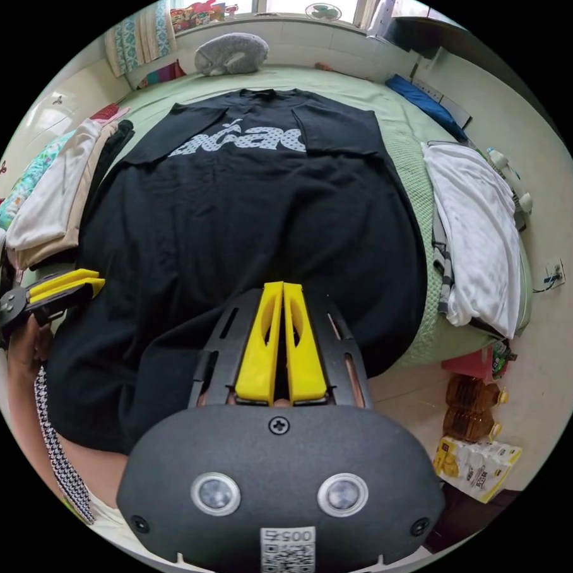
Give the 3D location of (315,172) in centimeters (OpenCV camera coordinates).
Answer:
(3.5, -13.8, 18.7)

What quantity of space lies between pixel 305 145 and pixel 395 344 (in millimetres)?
279

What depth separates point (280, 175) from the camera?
18.9cm

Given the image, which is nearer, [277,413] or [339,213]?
[277,413]

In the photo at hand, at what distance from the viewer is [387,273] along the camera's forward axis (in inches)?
6.19

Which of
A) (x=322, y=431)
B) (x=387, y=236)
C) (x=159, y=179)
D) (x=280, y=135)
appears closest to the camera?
(x=322, y=431)

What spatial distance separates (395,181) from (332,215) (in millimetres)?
113

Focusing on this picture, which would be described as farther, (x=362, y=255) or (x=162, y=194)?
(x=162, y=194)

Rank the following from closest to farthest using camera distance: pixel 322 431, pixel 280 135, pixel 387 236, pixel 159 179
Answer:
pixel 322 431 < pixel 387 236 < pixel 159 179 < pixel 280 135

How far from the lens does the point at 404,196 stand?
0.561ft

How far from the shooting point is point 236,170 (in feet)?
0.63

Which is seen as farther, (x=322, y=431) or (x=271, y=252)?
(x=271, y=252)

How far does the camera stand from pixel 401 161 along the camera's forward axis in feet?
0.71

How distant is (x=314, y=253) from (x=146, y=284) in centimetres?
17.5

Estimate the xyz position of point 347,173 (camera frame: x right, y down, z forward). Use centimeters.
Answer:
(7.7, -14.2, 18.8)

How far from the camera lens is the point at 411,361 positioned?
0.18m

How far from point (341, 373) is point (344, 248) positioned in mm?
125

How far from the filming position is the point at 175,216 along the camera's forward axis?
6.75 inches

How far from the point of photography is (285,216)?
0.553ft

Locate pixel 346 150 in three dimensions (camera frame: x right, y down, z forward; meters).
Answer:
(0.084, -0.191, 0.196)

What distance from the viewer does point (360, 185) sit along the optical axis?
0.18m

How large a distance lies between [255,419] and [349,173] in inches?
9.81

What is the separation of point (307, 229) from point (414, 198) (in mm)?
184
